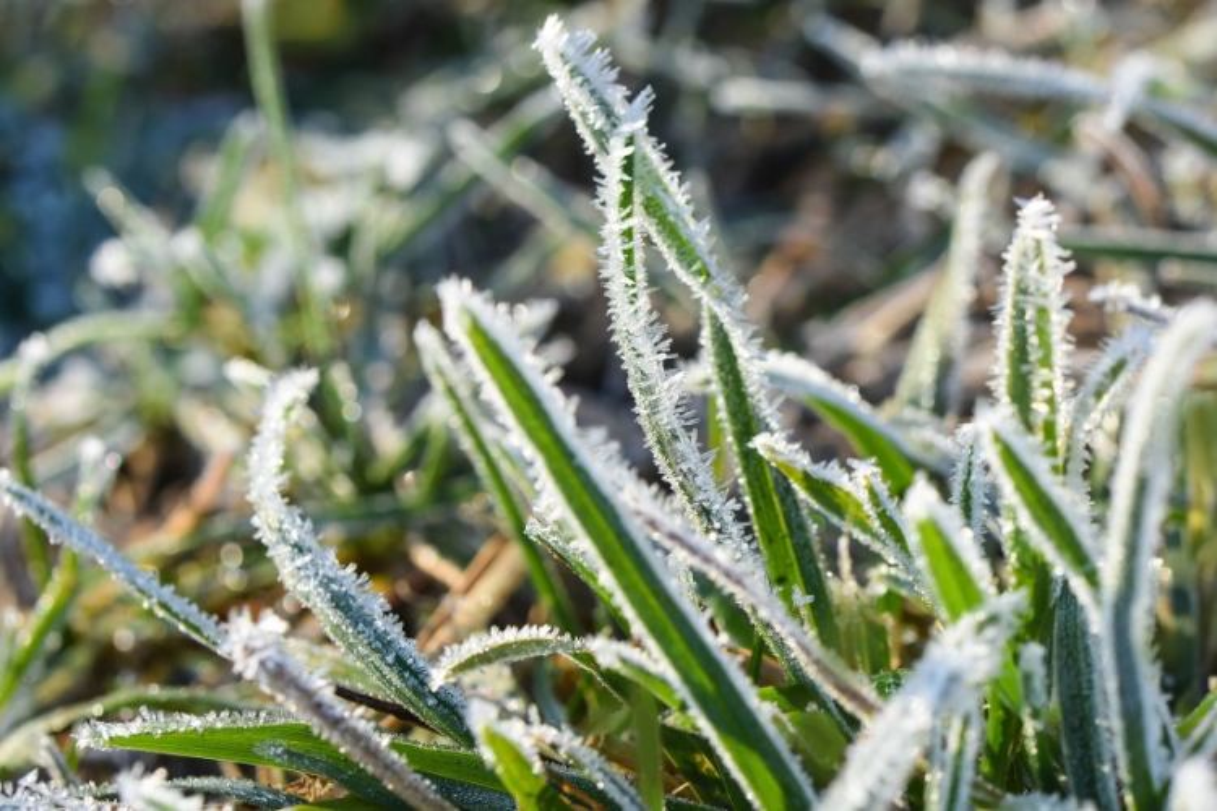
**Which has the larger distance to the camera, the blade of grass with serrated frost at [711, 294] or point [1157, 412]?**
The blade of grass with serrated frost at [711, 294] is the more distant one.

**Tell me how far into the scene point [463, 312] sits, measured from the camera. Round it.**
That's 12 cm.

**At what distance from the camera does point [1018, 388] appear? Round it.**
It's 14 cm away.

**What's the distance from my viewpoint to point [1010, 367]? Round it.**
About 14 cm from the camera.

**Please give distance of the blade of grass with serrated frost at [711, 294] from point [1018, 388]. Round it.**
Approximately 3 cm.

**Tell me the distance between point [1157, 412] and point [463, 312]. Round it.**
5 cm or so.

